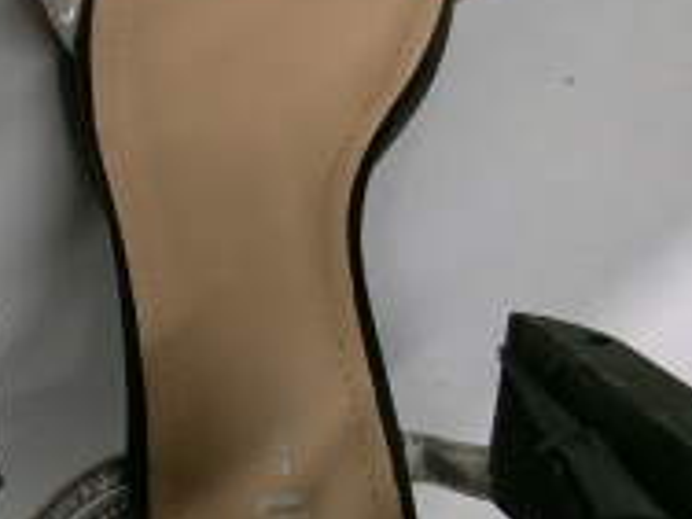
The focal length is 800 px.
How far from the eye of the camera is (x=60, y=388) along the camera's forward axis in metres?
0.169

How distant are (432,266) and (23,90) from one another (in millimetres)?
104

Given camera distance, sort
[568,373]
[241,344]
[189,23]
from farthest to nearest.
[189,23] > [241,344] > [568,373]

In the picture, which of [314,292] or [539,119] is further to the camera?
[539,119]

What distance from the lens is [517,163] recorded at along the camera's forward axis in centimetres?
21.1

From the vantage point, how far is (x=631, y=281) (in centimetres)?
22.0

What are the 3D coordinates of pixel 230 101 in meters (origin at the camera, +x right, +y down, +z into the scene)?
(-0.025, -0.033, 0.168)

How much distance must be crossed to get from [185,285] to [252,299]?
0.013 m

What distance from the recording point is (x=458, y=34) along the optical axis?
0.684 ft

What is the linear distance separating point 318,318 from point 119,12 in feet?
0.247

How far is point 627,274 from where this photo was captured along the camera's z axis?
0.220 metres

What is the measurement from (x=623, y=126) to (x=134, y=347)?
14.2cm

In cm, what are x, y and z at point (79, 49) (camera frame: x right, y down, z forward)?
(-5.5, -4.4, 16.3)

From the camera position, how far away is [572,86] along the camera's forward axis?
0.218 metres

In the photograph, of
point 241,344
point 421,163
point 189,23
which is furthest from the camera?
point 421,163

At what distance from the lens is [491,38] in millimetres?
212

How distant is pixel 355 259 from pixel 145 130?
5.0cm

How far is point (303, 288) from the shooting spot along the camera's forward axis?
0.513 feet

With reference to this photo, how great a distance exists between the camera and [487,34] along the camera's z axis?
0.211m

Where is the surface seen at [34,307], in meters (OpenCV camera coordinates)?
(-0.069, 0.010, 0.169)

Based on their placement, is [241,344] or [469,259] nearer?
[241,344]

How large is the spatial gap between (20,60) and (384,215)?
0.301 feet

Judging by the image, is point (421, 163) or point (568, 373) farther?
point (421, 163)
